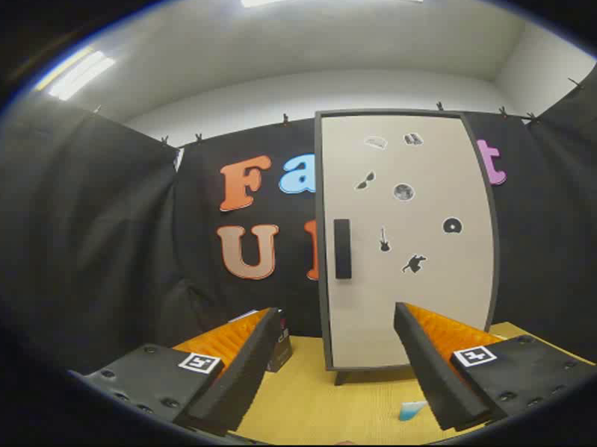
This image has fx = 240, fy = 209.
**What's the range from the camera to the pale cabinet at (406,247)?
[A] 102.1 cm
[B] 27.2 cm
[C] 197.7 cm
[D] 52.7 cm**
[D] 52.7 cm

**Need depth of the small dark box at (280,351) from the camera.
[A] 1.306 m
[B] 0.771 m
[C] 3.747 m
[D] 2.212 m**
[B] 0.771 m

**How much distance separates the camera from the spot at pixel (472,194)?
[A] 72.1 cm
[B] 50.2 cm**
[B] 50.2 cm

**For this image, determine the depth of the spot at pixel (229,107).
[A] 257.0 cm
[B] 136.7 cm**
[A] 257.0 cm

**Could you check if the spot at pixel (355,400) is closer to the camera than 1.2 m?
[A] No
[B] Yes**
[B] Yes

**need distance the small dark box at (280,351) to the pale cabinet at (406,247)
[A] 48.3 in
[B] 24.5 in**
[B] 24.5 in

